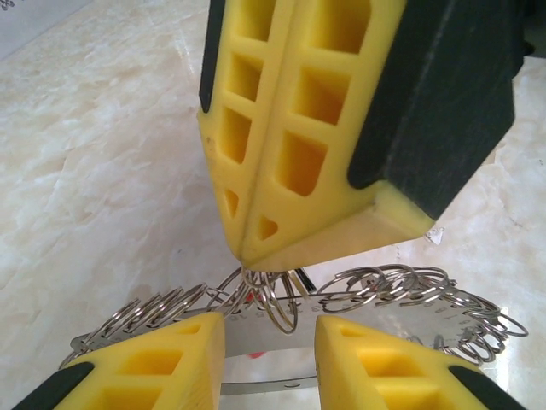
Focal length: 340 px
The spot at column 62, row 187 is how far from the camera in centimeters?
31.3 centimetres.
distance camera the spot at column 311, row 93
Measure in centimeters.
5.9 centimetres.
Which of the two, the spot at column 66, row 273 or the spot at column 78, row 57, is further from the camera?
The spot at column 78, row 57.
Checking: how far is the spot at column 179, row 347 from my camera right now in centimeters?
7.1 centimetres.
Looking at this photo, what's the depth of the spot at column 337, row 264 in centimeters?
23.8 centimetres.
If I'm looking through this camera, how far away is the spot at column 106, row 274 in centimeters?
25.2 centimetres.
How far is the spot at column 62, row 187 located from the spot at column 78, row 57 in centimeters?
25.4 centimetres.
